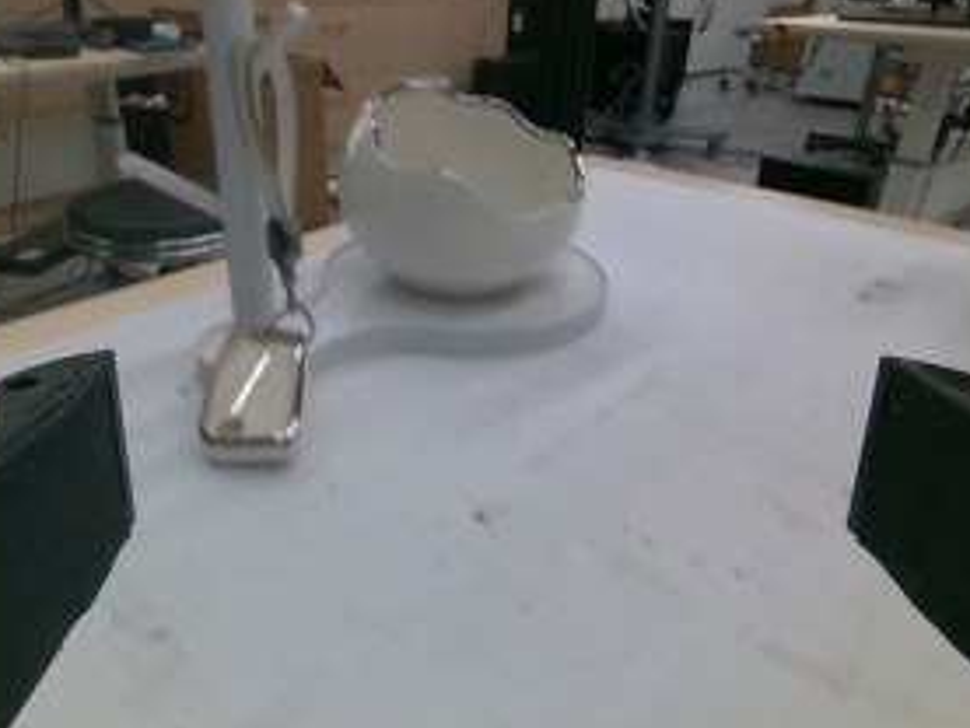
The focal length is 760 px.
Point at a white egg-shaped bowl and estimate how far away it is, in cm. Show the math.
Location: (477, 211)
Opposite edges: (340, 171), (576, 221)
Apparent size = √((576 − 340)² + (221 − 171)²) = 241 px
True size ≈ 12.5 cm
Distance from the camera = focal length × true size / apparent size = 760 × 12.5 / 241 = 39.4 cm
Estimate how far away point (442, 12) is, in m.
3.233
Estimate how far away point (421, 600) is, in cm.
24.0
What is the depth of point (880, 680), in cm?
21.6
